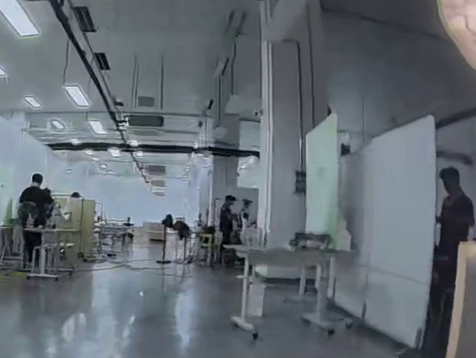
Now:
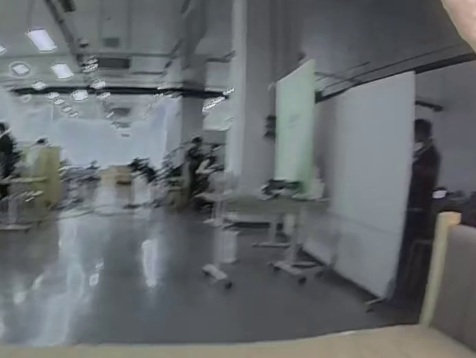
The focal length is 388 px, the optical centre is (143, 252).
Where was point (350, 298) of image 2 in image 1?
[380, 349]
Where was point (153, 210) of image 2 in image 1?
[185, 266]
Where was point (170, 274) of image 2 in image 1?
[200, 326]
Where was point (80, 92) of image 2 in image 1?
[115, 149]
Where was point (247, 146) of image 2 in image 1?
[275, 200]
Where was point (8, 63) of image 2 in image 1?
[45, 118]
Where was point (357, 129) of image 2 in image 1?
[381, 178]
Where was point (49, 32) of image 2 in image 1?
[84, 88]
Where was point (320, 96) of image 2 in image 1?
[346, 150]
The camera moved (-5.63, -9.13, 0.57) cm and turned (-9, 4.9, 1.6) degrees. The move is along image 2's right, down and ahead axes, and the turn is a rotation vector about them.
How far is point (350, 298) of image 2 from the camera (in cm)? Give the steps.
Match in image 1: (380, 349)
Lens distortion: too large to triangulate
Estimated depth ~ 288.5 cm
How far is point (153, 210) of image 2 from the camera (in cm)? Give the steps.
Match in image 1: (185, 266)
Lens distortion: small
With the camera's turn undone = (185, 266) rotated by (9, -4.9, -1.6) degrees = (151, 204)
Disparity in y = 204 - 210 = -6 px, too small to triangulate
Estimated depth ~ 693.3 cm
